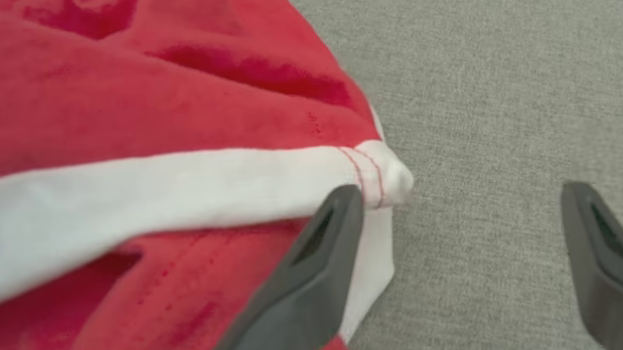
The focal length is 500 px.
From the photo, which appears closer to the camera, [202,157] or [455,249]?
[202,157]

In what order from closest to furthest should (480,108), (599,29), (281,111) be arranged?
(281,111) → (480,108) → (599,29)

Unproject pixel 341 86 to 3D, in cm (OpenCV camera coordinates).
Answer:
(1.0, -2.7, 15.5)

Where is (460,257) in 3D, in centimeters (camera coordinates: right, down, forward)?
(4.6, 2.6, 15.1)

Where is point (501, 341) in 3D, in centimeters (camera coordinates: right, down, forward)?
(5.3, 4.8, 13.4)

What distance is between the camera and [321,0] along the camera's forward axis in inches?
10.05

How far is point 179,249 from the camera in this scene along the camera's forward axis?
0.10 metres

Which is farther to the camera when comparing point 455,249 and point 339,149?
point 455,249

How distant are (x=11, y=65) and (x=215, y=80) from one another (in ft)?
0.13

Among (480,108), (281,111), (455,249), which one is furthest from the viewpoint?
(480,108)

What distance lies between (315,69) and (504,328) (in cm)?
9.5

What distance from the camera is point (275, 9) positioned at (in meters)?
0.18

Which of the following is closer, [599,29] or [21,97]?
[21,97]

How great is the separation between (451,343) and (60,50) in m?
0.12

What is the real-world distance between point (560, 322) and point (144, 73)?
0.13 m

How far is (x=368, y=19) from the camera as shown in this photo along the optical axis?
0.788 ft

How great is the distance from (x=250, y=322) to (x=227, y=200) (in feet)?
0.12

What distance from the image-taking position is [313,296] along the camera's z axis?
84 millimetres

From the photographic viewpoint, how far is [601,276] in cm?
7.3

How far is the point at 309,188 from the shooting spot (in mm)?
117

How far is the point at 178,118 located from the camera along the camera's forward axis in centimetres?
12.2

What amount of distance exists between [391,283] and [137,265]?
73 mm

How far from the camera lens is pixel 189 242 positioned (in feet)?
0.35
